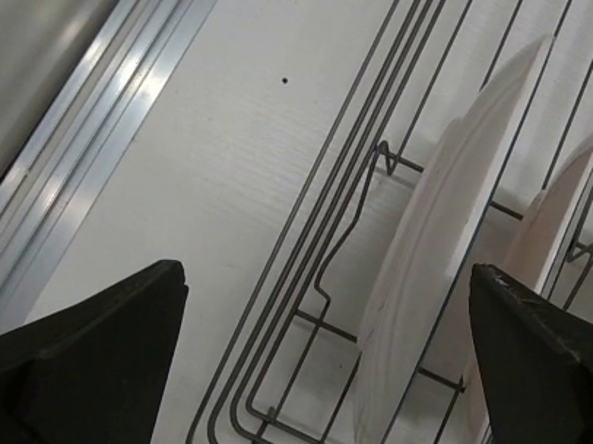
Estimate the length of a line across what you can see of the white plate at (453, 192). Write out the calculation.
Real span ≈ 14.0 cm
Edges: (355, 417), (509, 61)
Span in the image = sqrt((509 - 355)^2 + (417 - 61)^2) = 388 px
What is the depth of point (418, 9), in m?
0.390
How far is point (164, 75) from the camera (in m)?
0.374
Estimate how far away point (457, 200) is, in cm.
17.6
